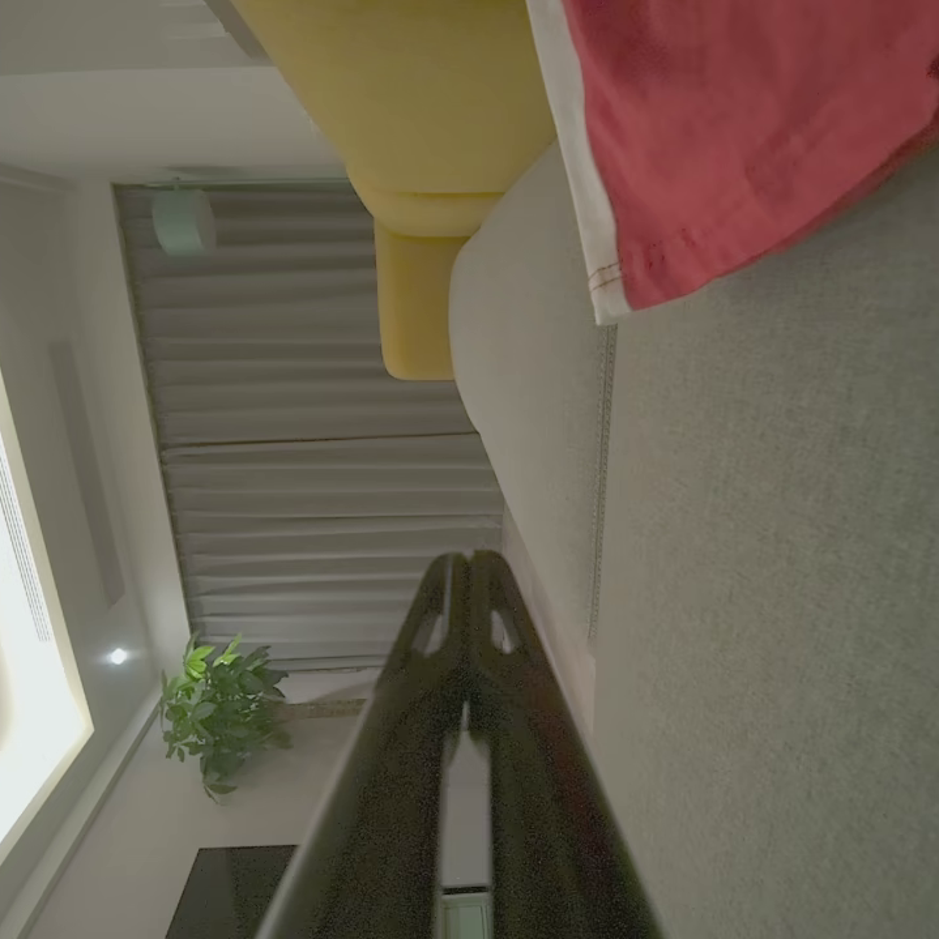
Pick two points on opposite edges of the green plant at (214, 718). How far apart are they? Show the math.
Actual size ≈ 70.0 cm
Endpoints: (168, 755), (276, 669)
Size in pixels = √((276 − 168)² + (755 − 669)²) = 138 px
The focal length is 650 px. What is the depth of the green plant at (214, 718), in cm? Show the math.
Depth = focal length × actual size ÷ size in pixels = 650 × 70.0 ÷ 138 = 329.7 cm
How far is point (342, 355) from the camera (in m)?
3.684
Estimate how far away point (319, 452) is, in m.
3.849
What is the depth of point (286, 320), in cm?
360.5
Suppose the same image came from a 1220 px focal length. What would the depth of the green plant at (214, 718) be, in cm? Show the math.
Depth = focal length × actual size ÷ size in pixels = 1220 × 70.0 ÷ 138 = 618.8 cm
